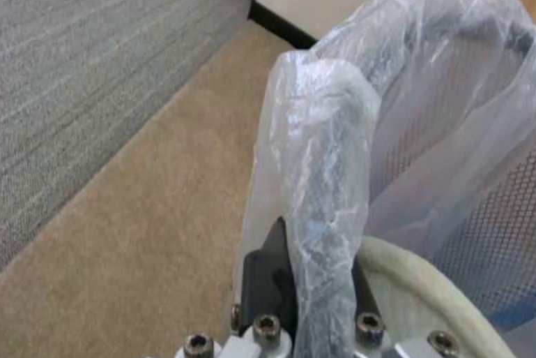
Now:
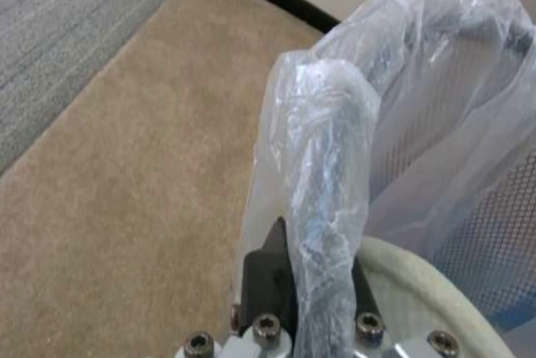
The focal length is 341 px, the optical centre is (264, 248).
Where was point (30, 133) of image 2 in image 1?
[89, 169]
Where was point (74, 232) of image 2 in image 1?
[125, 267]
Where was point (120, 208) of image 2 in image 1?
[167, 247]
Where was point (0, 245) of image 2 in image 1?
[57, 273]
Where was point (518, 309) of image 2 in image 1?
moved
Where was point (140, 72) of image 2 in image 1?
[190, 118]
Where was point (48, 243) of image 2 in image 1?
[100, 276]
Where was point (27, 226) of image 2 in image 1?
[82, 257]
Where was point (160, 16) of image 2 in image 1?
[210, 67]
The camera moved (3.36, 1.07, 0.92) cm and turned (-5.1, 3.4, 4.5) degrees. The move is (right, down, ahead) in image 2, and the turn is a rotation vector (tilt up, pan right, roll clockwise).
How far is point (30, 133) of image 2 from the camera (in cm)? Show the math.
Same point in image 1: (89, 169)
Lens distortion: small, but non-square pixels can throw off triangulation
Estimated depth ≈ 51.4 cm
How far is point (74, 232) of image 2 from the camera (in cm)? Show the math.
Same point in image 1: (125, 267)
Lens distortion: small
Corrected for the turn = (125, 267) rotated by (5.1, -3.4, -4.5) degrees = (102, 249)
Disparity in x = 102 − 74 = 28 px
Pixels from centre = 102 − 264 = -162 px
Depth = (focal length × move right − pixels from centre × move ahead) ÷ disparity = (341 × 3.36 − (-162) × 0.92) ÷ 28 = (1145.76 − (-149.04)) ÷ 28 = 1294.8 ÷ 28 = 46.2 cm
